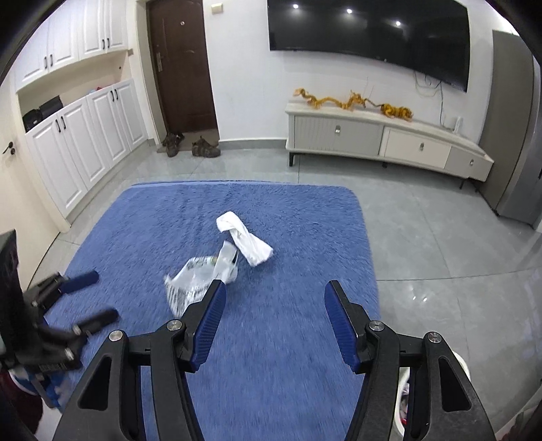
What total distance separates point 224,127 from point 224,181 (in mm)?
1375

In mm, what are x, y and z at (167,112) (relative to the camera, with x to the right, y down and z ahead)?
(-1331, -1467, 2039)

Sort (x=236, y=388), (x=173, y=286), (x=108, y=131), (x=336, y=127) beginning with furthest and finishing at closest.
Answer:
(x=108, y=131) > (x=336, y=127) > (x=173, y=286) > (x=236, y=388)

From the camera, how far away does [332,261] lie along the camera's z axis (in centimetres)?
29.5

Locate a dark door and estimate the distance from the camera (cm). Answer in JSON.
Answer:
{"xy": [183, 64], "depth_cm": 159.2}

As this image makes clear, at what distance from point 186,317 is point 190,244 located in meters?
0.268

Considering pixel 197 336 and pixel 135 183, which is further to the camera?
pixel 135 183

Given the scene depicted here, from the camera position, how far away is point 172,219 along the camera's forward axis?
0.374 m

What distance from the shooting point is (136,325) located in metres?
0.226

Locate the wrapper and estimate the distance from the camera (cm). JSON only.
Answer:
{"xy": [196, 274], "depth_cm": 25.5}

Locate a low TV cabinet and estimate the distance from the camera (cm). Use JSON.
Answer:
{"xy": [372, 135], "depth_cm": 115.4}

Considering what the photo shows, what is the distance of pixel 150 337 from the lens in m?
0.066

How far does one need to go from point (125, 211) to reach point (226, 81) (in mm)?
1384

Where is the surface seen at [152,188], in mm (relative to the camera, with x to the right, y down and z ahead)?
(-311, -109, 457)

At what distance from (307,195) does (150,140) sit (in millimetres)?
2578

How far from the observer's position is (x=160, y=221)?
37.3cm

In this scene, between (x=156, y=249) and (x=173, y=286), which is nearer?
(x=173, y=286)

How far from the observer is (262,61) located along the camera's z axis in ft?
3.666

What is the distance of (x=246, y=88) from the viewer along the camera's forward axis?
4.243ft

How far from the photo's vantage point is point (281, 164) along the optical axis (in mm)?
1458
